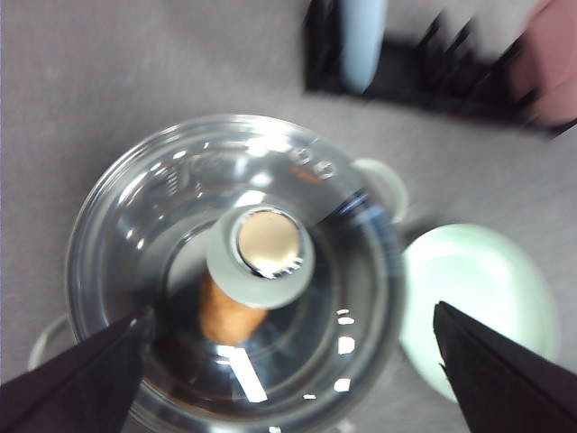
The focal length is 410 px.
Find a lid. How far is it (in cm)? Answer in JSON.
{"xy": [233, 223], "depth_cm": 25.9}
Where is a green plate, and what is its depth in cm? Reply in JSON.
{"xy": [463, 265], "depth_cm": 51.2}
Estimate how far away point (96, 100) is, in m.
0.467
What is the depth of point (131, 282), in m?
0.341
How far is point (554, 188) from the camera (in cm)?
60.4
